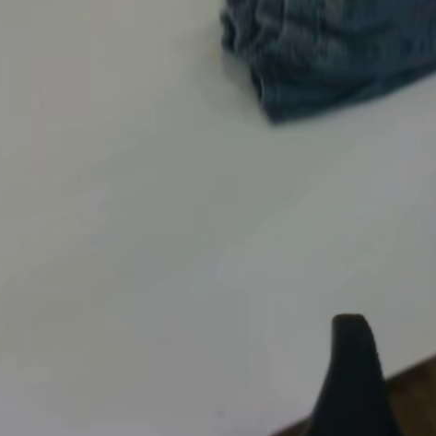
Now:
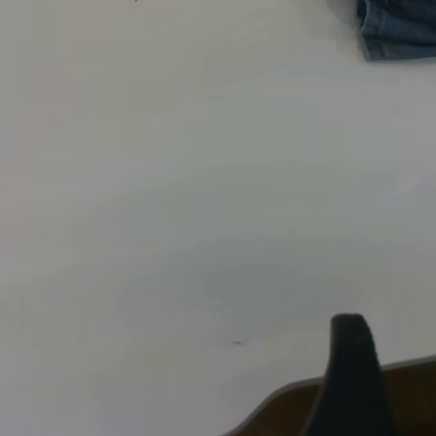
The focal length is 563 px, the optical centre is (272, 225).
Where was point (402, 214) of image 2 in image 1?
[333, 307]
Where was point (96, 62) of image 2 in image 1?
[19, 211]
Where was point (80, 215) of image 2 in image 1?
[54, 376]
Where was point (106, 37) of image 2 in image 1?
[21, 181]
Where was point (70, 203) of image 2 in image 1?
[41, 366]
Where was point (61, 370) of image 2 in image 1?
out of view
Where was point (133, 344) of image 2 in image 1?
out of view
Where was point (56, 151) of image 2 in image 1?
[10, 315]
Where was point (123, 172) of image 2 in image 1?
[81, 323]
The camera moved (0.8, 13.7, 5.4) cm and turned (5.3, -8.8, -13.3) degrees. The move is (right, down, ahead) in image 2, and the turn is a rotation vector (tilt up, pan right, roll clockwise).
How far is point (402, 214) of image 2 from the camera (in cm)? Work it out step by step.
Match in image 1: (333, 307)
Lens distortion: small
Corrected for the turn = (333, 307) rotated by (-5.3, 8.8, 13.3) degrees = (396, 386)
Parallax in y = 386 − 214 = 172 px
Pixels from centre = 386 − 225 = 161 px
Depth = (focal length × move down − pixels from centre × move ahead) / parallax = (563 × 13.7 − 161 × 5.4) / 172 = (7713.1 − 869.4) / 172 = 6843.7 / 172 = 39.8 cm
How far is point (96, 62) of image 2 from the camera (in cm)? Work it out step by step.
Match in image 1: (19, 211)
Lens distortion: small
Corrected for the turn = (19, 211) rotated by (-5.3, 8.8, 13.3) degrees = (120, 217)
Parallax in y = 217 − 62 = 155 px
Pixels from centre = 217 − 225 = -8 px
Depth = (focal length × move down − pixels from centre × move ahead) / parallax = (563 × 13.7 − (-8) × 5.4) / 155 = (7713.1 − (-43.2)) / 155 = 7756.3 / 155 = 50.0 cm
